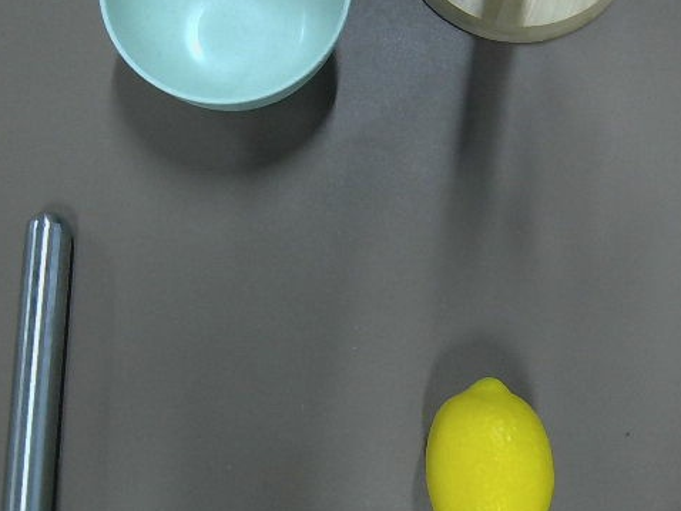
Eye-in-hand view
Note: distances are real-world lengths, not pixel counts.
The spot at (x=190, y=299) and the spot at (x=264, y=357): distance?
About 5.5 centimetres

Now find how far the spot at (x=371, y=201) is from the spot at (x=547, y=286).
About 11.5 centimetres

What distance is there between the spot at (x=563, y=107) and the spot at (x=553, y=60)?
About 3.0 centimetres

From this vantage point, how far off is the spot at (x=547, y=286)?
About 38.2 centimetres

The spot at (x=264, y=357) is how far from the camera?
About 37.9 centimetres

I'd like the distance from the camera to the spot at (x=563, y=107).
About 39.7 centimetres

